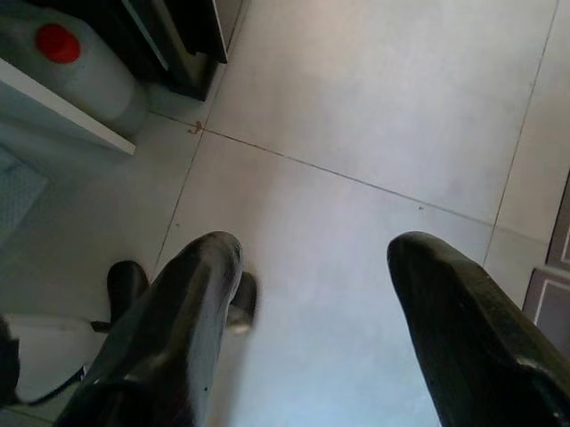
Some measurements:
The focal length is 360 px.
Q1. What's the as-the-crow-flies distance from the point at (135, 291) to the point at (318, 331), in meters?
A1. 0.350

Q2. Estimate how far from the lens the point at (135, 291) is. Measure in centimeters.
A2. 66.6

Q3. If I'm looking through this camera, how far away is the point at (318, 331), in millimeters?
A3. 678

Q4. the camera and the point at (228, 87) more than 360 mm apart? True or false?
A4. true

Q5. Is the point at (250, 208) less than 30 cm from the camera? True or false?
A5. false

